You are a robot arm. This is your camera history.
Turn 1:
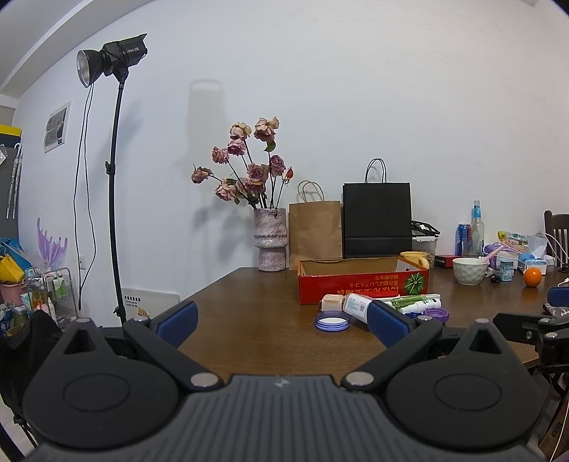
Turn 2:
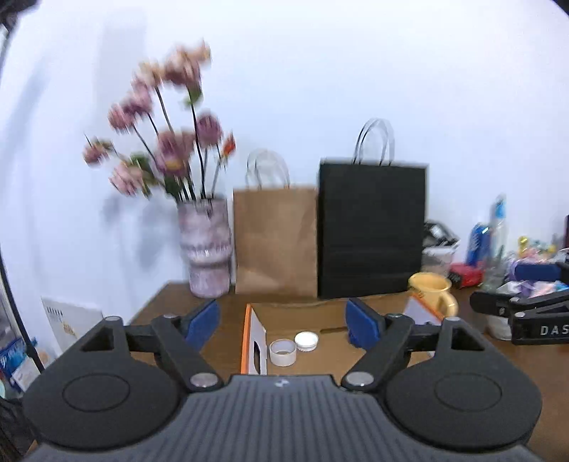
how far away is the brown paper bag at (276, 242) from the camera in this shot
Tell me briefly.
Somewhere near 0.637 m.
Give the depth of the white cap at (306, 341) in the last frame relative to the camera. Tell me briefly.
Roughly 0.433 m from the viewpoint.
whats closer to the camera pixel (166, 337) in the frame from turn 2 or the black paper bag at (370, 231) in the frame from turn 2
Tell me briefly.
It's pixel (166, 337) in the frame from turn 2.
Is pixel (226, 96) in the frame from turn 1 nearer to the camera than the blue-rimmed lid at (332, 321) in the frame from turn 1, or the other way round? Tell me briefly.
The blue-rimmed lid at (332, 321) in the frame from turn 1, it seems.
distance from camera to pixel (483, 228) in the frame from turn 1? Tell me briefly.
Roughly 0.882 m.
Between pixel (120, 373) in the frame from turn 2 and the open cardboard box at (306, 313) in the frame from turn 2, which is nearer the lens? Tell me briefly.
Pixel (120, 373) in the frame from turn 2 is nearer.
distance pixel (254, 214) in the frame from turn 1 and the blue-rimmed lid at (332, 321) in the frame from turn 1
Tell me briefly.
Around 0.623 m.
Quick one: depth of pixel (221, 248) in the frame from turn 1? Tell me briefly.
Estimated at 1.148 m.
